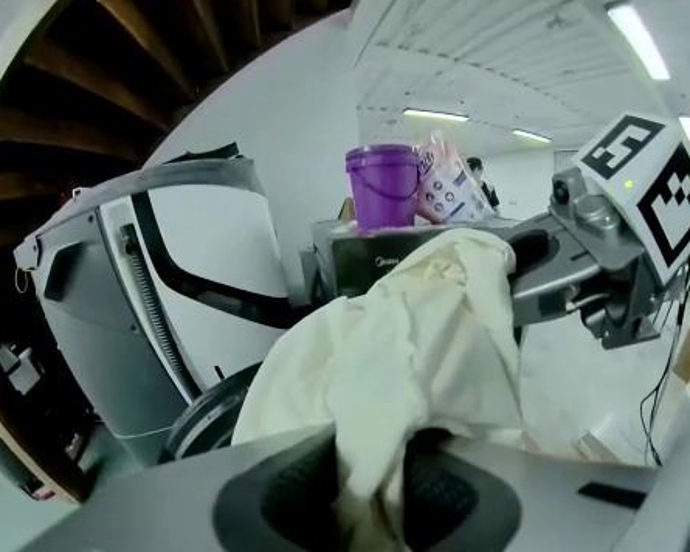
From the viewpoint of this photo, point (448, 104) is 328.1 centimeters away.
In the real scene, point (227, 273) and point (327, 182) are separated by 148.5 centimeters, point to point.
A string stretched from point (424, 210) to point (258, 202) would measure 40.6 centimeters.
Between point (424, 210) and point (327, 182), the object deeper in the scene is point (327, 182).
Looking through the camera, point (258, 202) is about 55.9 centimeters away.
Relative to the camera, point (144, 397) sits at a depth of 43.7 centimeters.
